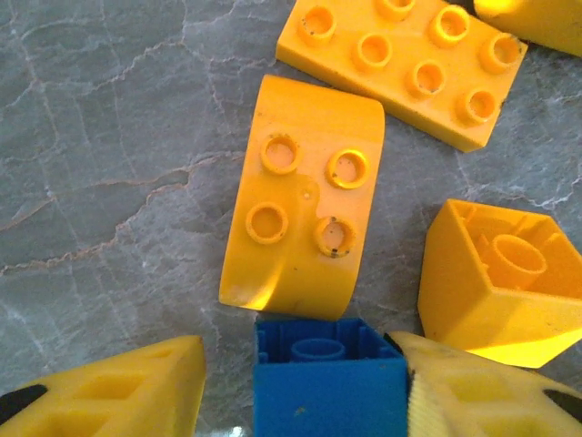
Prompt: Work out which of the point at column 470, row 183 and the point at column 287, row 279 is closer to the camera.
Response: the point at column 287, row 279

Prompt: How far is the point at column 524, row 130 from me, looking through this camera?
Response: approx. 0.109 m

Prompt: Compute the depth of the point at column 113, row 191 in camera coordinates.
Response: approx. 0.098 m

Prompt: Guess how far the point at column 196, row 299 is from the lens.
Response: approx. 0.100 m

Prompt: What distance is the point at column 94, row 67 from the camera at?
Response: approx. 0.098 m

